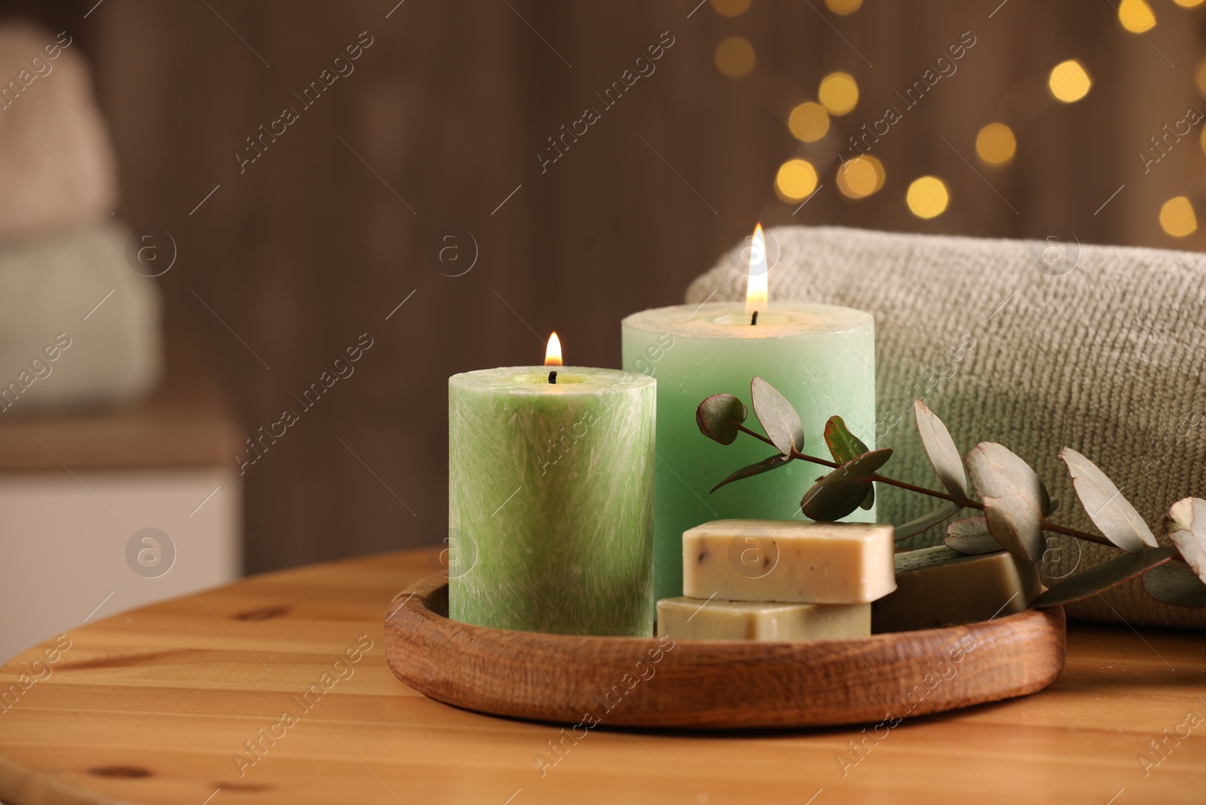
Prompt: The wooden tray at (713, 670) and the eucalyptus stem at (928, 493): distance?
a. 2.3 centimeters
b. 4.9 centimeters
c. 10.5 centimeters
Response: c

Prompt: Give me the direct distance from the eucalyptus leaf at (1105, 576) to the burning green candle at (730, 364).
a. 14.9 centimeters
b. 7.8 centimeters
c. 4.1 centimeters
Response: a

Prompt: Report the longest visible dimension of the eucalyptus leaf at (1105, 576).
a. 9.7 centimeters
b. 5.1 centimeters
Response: b

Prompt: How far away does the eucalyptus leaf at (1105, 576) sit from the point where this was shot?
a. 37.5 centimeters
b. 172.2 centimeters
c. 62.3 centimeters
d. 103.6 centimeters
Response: c

